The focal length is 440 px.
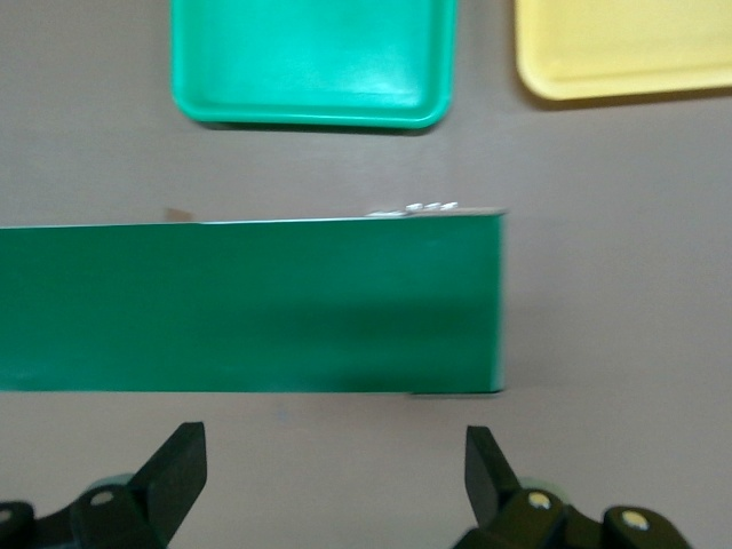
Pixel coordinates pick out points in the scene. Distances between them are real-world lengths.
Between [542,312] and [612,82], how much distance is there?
213 mm

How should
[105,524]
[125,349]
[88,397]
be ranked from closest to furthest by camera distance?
[105,524], [125,349], [88,397]

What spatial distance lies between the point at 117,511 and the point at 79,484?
0.504 meters

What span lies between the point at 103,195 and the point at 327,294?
0.264m

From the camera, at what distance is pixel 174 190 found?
439 mm

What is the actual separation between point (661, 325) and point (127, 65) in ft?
1.890

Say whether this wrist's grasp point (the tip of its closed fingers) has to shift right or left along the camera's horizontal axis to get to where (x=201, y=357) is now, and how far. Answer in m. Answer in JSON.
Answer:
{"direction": "left", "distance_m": 0.135}

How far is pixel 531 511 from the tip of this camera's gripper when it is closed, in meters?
0.079

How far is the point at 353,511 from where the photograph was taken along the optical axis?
0.473 metres

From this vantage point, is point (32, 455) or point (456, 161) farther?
point (32, 455)

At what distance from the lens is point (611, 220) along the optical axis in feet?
1.363

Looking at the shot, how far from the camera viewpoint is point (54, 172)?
1.457 feet

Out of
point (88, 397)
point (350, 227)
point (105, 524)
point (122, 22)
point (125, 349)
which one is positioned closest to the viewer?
point (105, 524)

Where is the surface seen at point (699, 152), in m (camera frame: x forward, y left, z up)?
(0.402, -0.303, 0.114)

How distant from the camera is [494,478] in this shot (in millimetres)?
115

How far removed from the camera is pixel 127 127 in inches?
17.06

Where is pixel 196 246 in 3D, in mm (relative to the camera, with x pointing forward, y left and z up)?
(371, 145, 25)

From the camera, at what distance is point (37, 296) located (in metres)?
0.385

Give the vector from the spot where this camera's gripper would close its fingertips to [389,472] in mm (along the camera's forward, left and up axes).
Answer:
(300, -32, -147)

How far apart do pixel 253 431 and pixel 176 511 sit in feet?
1.184

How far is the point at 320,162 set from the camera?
1.399ft

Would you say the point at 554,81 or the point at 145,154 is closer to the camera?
the point at 554,81

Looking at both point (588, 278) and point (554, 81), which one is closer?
point (554, 81)

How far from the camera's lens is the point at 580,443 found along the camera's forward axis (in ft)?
1.464

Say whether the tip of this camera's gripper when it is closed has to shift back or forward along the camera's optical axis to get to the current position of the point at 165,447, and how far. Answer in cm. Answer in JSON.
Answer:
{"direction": "back", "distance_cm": 3.4}

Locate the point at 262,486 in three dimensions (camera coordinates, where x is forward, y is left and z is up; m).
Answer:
(0.476, 0.115, -0.228)

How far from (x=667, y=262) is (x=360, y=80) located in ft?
1.107
